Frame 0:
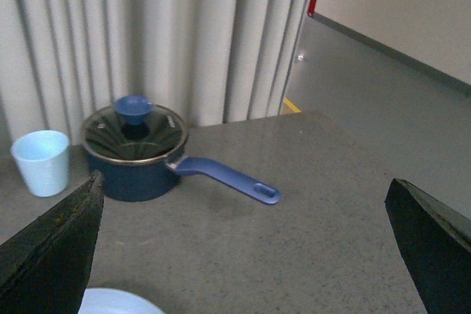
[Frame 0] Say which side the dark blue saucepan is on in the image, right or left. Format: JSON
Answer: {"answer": "left"}
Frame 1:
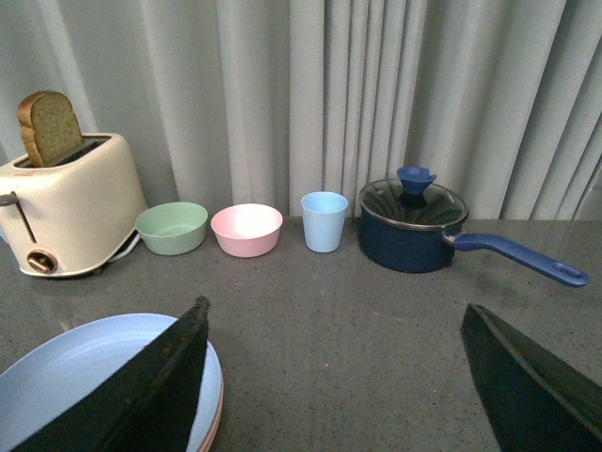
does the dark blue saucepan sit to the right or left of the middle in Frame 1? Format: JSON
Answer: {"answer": "right"}
